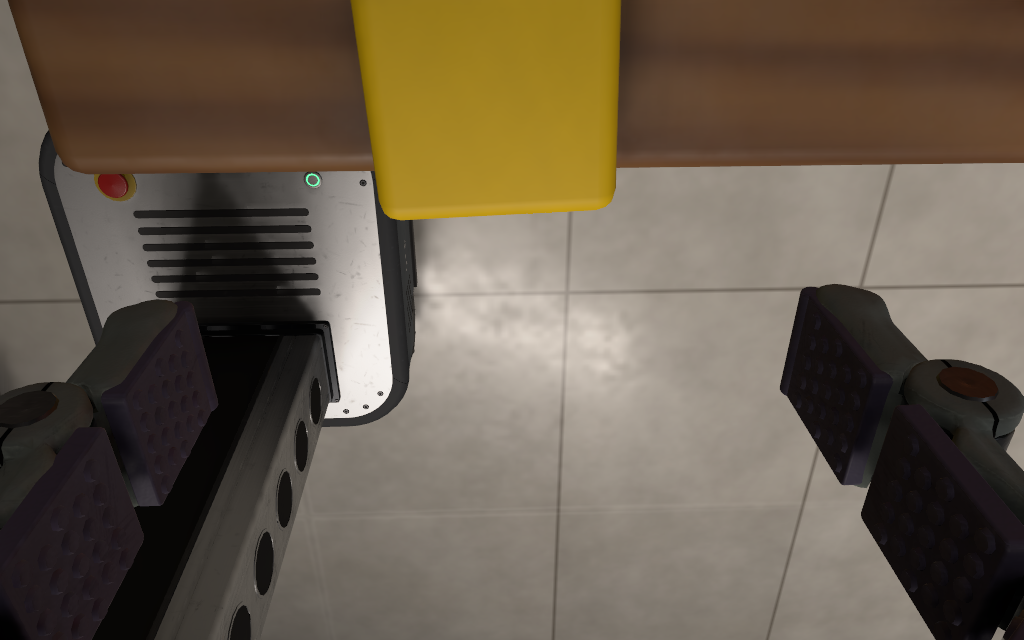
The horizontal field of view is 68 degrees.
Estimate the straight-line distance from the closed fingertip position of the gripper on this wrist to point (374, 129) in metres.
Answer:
0.15

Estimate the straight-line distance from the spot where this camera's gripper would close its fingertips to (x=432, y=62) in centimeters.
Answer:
14.9

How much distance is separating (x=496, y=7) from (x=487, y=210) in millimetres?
71

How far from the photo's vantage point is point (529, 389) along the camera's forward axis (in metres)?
1.38

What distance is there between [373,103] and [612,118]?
0.08 metres

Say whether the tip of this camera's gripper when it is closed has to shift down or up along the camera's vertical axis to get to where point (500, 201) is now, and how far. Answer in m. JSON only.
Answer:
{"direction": "up", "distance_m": 0.048}

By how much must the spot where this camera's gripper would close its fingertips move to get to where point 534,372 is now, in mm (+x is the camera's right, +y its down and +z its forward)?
(42, 89, 1216)

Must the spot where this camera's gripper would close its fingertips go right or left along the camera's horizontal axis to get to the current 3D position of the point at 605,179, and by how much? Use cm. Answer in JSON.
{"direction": "right", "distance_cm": 3.6}

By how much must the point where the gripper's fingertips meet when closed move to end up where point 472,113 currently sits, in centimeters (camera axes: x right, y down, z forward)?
(-1.2, -7.6, 12.4)

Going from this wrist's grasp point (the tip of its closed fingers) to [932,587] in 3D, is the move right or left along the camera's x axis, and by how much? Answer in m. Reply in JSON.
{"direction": "right", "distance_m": 0.057}

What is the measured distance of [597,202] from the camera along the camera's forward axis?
284mm

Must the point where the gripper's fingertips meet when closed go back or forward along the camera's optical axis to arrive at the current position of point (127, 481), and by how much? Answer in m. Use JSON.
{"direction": "back", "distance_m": 0.022}

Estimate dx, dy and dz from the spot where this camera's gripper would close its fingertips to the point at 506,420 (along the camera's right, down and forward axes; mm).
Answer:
(-8, 182, 1270)

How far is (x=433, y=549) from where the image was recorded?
1.58m

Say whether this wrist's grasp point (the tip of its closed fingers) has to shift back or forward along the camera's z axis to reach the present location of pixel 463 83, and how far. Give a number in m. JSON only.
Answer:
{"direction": "forward", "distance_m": 0.119}

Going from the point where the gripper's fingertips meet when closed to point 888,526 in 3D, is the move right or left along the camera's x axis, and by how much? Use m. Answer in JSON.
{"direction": "right", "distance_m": 0.056}

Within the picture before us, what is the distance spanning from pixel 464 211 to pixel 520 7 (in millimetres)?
74

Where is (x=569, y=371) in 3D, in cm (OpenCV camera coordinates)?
(10.3, 9.2, 135.8)

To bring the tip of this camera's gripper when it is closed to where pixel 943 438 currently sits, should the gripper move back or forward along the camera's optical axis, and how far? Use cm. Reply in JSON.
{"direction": "back", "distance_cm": 4.0}

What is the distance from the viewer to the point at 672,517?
5.090 feet
